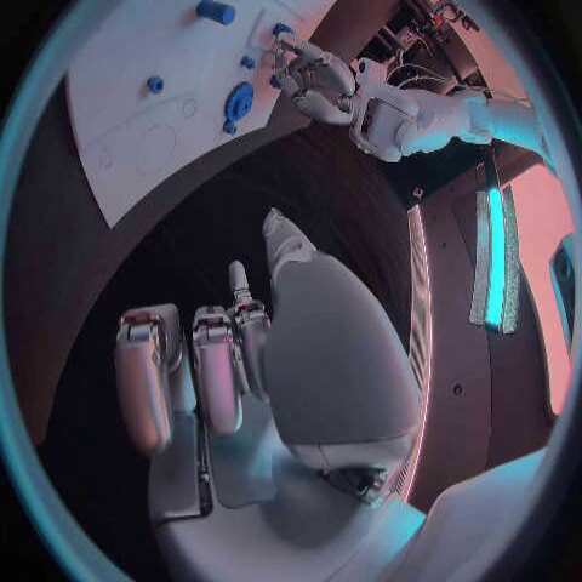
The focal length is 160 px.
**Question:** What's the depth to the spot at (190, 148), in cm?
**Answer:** The spot at (190, 148) sits about 20.4 cm away.

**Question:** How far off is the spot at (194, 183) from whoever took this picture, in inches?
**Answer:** It's roughly 11.7 in from the lens.

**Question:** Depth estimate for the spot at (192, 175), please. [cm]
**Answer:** Depth: 27.9 cm.

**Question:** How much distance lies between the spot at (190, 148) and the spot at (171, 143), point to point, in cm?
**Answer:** I'd say 4.9 cm.

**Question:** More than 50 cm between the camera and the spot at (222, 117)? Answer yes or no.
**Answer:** No

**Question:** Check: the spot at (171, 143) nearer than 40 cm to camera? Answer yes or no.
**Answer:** Yes

